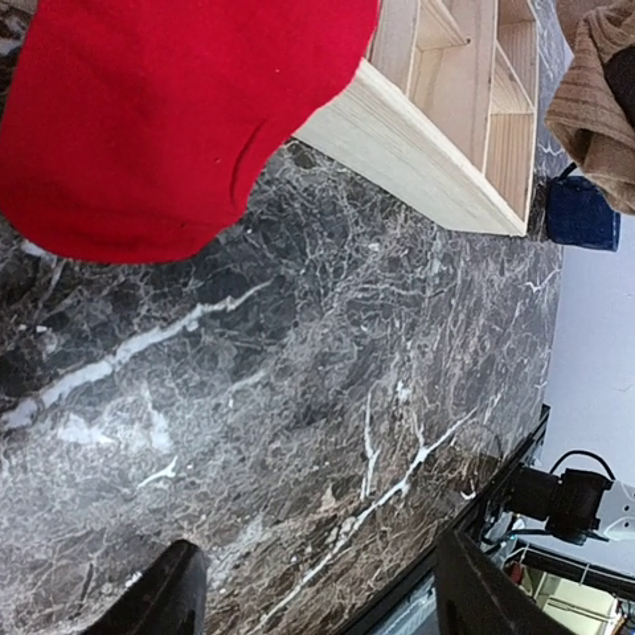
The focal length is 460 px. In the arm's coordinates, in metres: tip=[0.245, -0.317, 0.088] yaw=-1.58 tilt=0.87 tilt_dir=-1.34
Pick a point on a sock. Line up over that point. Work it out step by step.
Sock: at (150, 111)
Going straight down, the gripper lands at: (140, 443)
Offset right in the picture: about -0.009 m, ignoring height (the point only appears right of the landing spot because of the viewpoint)
Offset up in the picture: about 0.095 m
Picture right, in the arm's axes = (cos(yaw), sin(yaw)) = (cos(-1.58), sin(-1.58)) = (-0.009, -1.000)
Picture up, in the arm's axes = (-sin(yaw), cos(yaw)) = (1.000, -0.009)
Move = offset right * picture right + offset up * picture up = -0.009 * (-0.009, -1.000) + 0.095 * (1.000, -0.009) = (0.095, 0.008) m
Goal = tip + move = (0.245, -0.317) + (0.095, 0.008) = (0.340, -0.309) m
Distance to move = sqrt(0.095^2 + 0.008^2) = 0.095 m
Lined up already (within 0.02 m)? 0.095 >= 0.02, so no
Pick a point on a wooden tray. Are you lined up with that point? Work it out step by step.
Wooden tray: at (461, 82)
Going straight down, the gripper lands at: (140, 443)
Offset right in the picture: about 0.145 m
Offset up in the picture: about 0.134 m
Picture right, in the arm's axes = (cos(yaw), sin(yaw)) = (cos(-1.58), sin(-1.58)) = (-0.009, -1.000)
Picture up, in the arm's axes = (-sin(yaw), cos(yaw)) = (1.000, -0.009)
Move = offset right * picture right + offset up * picture up = 0.145 * (-0.009, -1.000) + 0.134 * (1.000, -0.009) = (0.133, -0.146) m
Goal = tip + move = (0.245, -0.317) + (0.133, -0.146) = (0.378, -0.463) m
Distance to move = sqrt(0.133^2 + (-0.146)^2) = 0.197 m
Lined up (within 0.02 m)? 0.197 >= 0.02, so no
